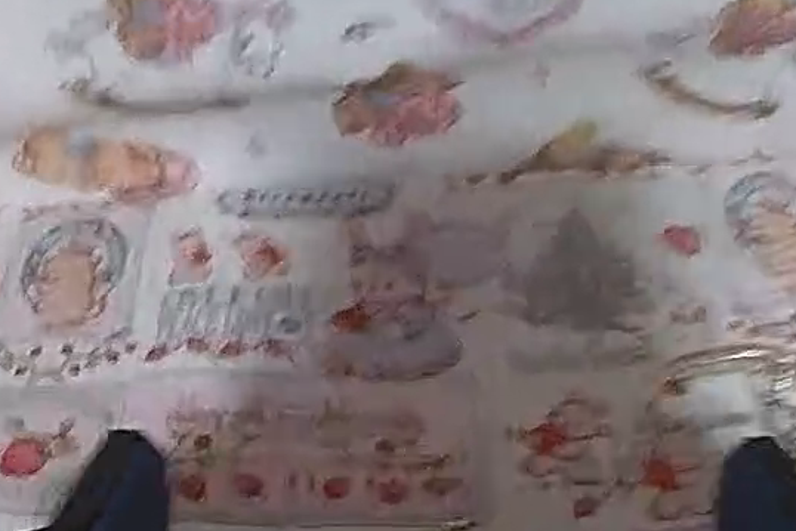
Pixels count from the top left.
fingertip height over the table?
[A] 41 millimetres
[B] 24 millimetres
[A] 41 millimetres
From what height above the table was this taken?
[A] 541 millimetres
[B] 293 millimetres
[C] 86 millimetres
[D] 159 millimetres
[D] 159 millimetres
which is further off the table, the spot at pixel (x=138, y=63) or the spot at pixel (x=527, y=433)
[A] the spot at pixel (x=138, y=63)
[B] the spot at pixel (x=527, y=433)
[A] the spot at pixel (x=138, y=63)
